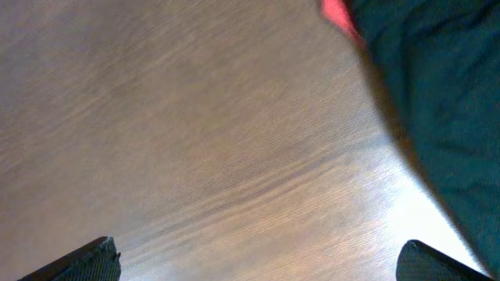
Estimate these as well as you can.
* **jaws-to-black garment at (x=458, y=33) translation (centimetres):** 16.0 right; 5.3 up; 18.2 forward
